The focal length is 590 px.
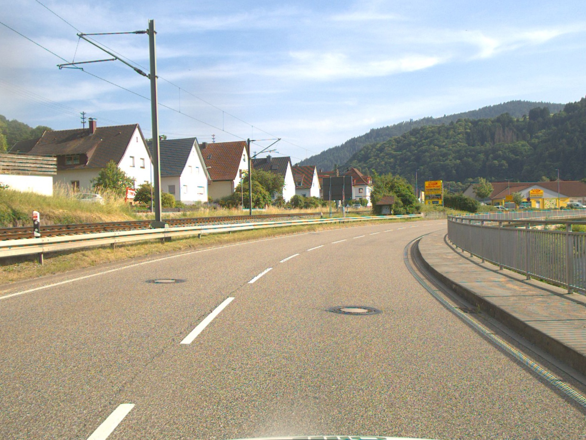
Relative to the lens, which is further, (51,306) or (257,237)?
(257,237)

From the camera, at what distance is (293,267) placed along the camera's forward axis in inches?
659

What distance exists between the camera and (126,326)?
7.76 metres

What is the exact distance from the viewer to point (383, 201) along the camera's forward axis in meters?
71.5

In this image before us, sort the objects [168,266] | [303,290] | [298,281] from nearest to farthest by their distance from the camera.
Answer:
[303,290] → [298,281] → [168,266]

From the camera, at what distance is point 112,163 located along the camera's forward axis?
63978mm

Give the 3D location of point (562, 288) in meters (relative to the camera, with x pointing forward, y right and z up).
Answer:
(10.55, 4.87, -1.17)

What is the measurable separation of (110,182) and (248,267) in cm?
4944

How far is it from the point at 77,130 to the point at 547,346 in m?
73.5

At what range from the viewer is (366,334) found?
7.54 metres

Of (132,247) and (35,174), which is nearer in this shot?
(132,247)

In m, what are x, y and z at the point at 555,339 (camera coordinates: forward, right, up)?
(6.85, 3.06, -1.33)

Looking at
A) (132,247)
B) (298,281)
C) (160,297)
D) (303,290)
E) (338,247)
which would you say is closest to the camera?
(160,297)

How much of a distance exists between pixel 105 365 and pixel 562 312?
19.3 feet

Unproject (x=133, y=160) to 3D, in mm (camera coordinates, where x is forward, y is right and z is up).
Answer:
(70435, -18855, 6663)

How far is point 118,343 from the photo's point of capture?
21.8 feet

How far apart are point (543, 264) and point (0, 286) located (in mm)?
10219

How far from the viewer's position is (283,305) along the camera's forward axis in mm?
9812

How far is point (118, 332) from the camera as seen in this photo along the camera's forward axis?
7288 mm

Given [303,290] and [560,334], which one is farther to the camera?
[303,290]

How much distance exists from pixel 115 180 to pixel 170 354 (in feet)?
195

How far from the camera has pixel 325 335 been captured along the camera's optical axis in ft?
24.3

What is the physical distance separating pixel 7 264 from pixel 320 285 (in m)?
6.58
